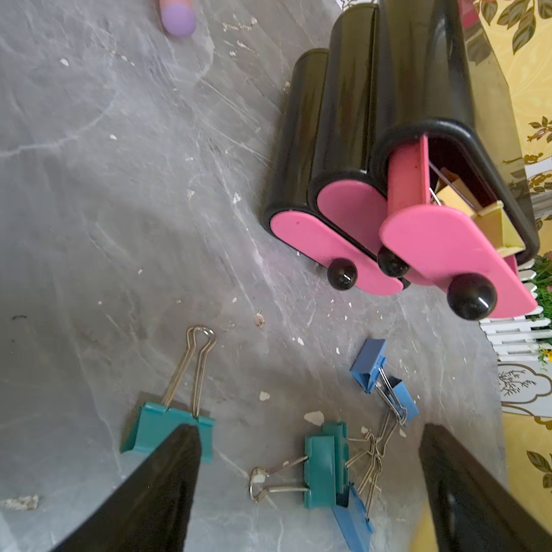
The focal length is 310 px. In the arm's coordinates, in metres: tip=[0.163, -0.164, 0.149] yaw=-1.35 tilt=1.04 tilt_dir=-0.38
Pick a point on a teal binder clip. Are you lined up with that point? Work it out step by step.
Teal binder clip: at (161, 418)
Going straight down, the gripper lands at: (149, 411)
Offset right in the image ≈ 0.007 m
Offset up in the image ≈ -0.005 m
Image right, in the arm's axes = (cos(yaw), sin(yaw)) = (cos(-1.35), sin(-1.35)) = (0.219, -0.976)
Image up, in the arm's axes = (-sin(yaw), cos(yaw)) = (0.976, 0.219)
Move = offset right · image right + offset up · image up = 0.007 · (0.219, -0.976) + (-0.005) · (0.976, 0.219) = (-0.003, -0.008) m
Target = tip + move = (0.163, -0.164) + (-0.003, -0.008) = (0.160, -0.172) m
Distance to move = √((-0.003)² + (-0.008)²) = 0.009 m
Lined up (within 0.02 m)? 0.009 < 0.02, so yes
